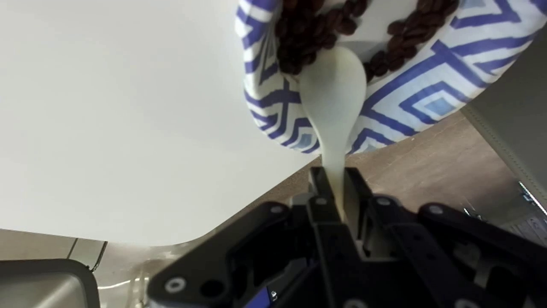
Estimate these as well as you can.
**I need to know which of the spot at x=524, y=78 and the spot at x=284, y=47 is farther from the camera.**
the spot at x=524, y=78

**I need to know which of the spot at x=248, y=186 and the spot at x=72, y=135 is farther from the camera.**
the spot at x=248, y=186

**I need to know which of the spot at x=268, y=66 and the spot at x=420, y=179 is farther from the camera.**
the spot at x=420, y=179

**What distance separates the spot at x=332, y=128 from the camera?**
17.3 centimeters

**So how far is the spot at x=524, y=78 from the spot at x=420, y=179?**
211.1 centimeters

